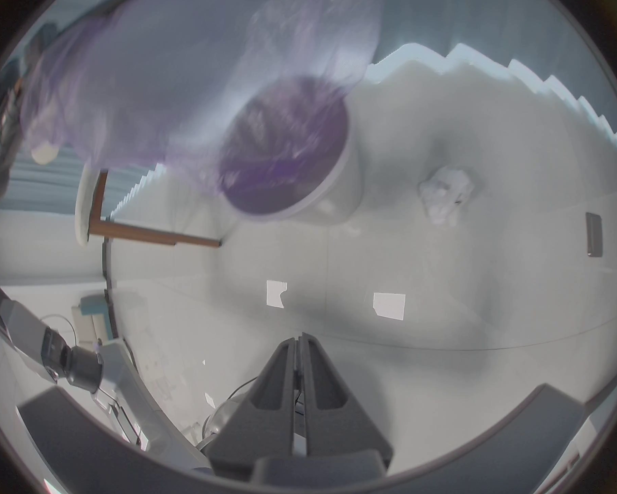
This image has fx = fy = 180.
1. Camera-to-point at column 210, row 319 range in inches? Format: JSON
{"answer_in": 24.6}
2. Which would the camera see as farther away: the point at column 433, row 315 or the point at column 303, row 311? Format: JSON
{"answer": "point at column 303, row 311"}
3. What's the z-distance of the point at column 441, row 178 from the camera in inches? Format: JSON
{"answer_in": 11.9}
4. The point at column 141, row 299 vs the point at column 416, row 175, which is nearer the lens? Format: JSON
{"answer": "point at column 416, row 175"}
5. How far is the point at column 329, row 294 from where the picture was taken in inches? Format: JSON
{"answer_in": 17.0}
